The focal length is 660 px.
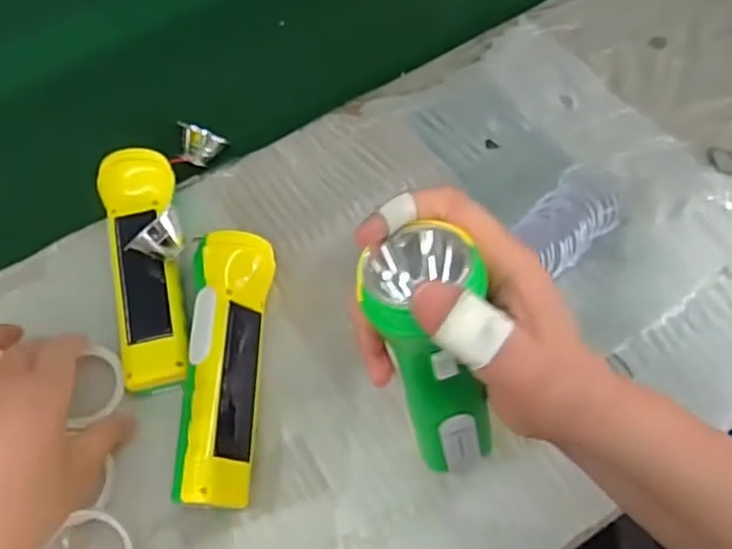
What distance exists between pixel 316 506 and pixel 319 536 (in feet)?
0.06

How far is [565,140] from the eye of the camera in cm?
50.0

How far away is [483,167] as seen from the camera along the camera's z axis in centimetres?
49.3

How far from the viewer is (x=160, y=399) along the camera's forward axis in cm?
40.4

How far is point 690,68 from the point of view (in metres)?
0.54

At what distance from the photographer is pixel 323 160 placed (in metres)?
0.49

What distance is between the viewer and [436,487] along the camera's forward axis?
0.38m

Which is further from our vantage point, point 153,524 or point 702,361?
point 702,361

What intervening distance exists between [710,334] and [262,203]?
30.9cm

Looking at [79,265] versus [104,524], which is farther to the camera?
[79,265]

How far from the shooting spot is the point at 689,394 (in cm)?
41.5

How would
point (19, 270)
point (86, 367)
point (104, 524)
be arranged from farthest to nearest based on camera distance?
point (19, 270) → point (86, 367) → point (104, 524)

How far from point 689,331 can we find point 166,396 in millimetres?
333

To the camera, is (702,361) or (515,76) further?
(515,76)

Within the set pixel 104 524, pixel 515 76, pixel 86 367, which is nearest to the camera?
pixel 104 524

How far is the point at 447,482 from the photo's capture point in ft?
1.26

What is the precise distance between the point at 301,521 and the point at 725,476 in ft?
0.71

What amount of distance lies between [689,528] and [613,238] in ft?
0.70

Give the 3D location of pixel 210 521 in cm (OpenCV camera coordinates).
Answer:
(-9.0, 14.3, 37.7)

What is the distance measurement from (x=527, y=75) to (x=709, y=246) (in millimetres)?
187

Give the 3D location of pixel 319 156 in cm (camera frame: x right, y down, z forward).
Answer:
(-3.5, -8.9, 49.1)

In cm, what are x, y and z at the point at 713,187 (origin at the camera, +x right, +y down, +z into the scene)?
(24.4, -6.1, 47.9)

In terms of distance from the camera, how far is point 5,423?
0.970ft
